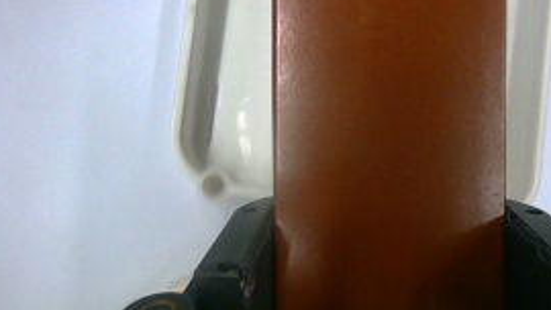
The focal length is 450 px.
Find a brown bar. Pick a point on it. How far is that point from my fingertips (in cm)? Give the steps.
Where the fingertips would meet: at (377, 237), depth ≈ 11.2 cm
Brown bar: at (388, 92), depth ≈ 8.7 cm
Forward = object depth - fingertip depth = 8.7 - 11.2 = -2.5 cm
Right of the fingertips ≈ 0.0 cm
Down from the fingertips ≈ -3.0 cm
Straight-line distance = √(forward² + right² + down²) = √((-2.5)² + 0.0² + (-3.0)²) = 3.9 cm
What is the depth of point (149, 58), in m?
0.243
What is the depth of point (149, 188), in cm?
24.8
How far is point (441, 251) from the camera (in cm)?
8.7
